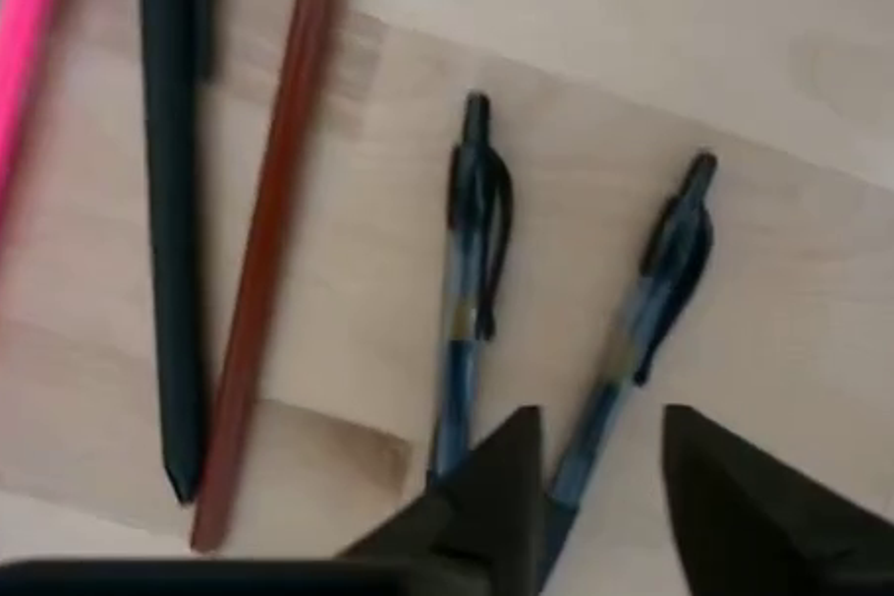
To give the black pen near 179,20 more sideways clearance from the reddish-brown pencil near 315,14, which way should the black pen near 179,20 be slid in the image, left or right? left
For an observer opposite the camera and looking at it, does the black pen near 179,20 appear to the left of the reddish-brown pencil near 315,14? no
